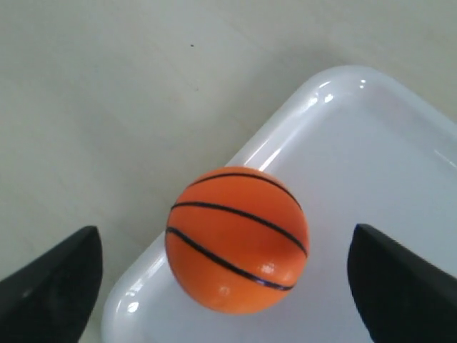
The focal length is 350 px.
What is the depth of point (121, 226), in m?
0.196
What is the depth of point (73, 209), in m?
0.201
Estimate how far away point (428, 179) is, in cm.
18.3
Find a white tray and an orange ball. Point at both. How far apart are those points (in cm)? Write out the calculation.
White tray: pixel (371, 158), depth ≈ 18.9 cm
Orange ball: pixel (237, 239), depth ≈ 12.2 cm
Difference in the image plane ≈ 7.9 cm
Depth difference = 18.9 − 12.2 = 6.7 cm
Distance = √(difference in the image plane² + depth difference²) = √(7.9² + 6.7²) = 10.4 cm
